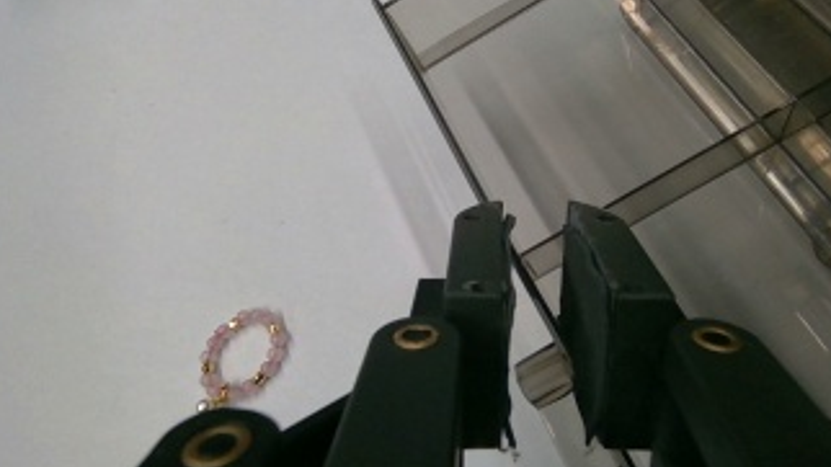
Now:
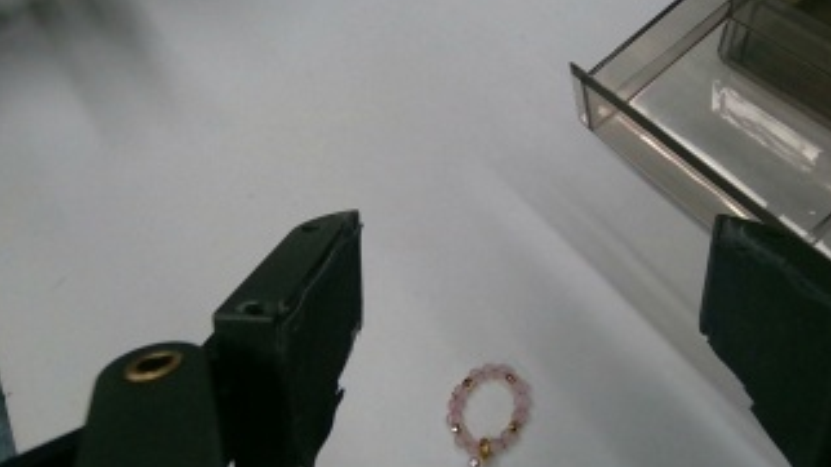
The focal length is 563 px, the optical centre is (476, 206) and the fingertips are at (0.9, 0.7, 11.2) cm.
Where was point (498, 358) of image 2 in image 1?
[270, 302]
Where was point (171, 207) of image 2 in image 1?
[47, 89]
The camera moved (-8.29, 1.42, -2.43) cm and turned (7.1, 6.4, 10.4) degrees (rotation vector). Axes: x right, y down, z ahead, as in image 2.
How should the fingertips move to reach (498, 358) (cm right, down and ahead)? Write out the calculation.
Match in image 1: (270, 302)
Lens distortion: small
With the camera's turn undone = (270, 302) rotated by (-7.1, -6.4, -10.4) degrees = (216, 427)
Parallax in x = 216 − 498 = -282 px
Pixels from centre = 216 − 476 = -260 px
Depth = (focal length × move right − pixels from centre × move ahead) / parallax = (563 × (-8.29) − (-260) × (-2.43)) / (-282) = (-4667.27 − 631.8) / (-282) = -5299.07 / (-282) = 18.8 cm
Right of the camera = (x − centre x) × depth / focal length = (498 − 476) × 18.8 / 563 = 0.7 cm
Down from the camera = (y − centre y) × depth / focal length = (358 − 206) × 18.8 / 563 = 5.1 cm
From the fingertips = (right, down, depth) − fingertips = (0.7, 5.1, 18.8) − (0.9, 0.7, 11.2) = (-0.2, 4.4, 7.6) cm
Between the fingers? no
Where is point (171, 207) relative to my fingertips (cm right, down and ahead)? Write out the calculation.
Match in image 1: (47, 89)
Lens distortion: small
With the camera's turn undone = (47, 89) rotated by (-7.1, -6.4, -10.4) degrees = (-66, 244)
Parallax in x = -66 − 171 = -237 px
Pixels from centre = -66 − 476 = -542 px
Depth = (focal length × move right − pixels from centre × move ahead) / parallax = (563 × (-8.29) − (-542) × (-2.43)) / (-237) = (-4667.27 − 1317.06) / (-237) = -5984.33 / (-237) = 25.3 cm
Right of the camera = (x − centre x) × depth / focal length = (171 − 476) × 25.3 / 563 = -13.7 cm
Down from the camera = (y − centre y) × depth / focal length = (207 − 206) × 25.3 / 563 = 0.0 cm
From the fingertips = (right, down, depth) − fingertips = (-13.7, 0.0, 25.3) − (0.9, 0.7, 11.2) = (-14.6, -0.7, 14.1) cm
Between the fingers? no
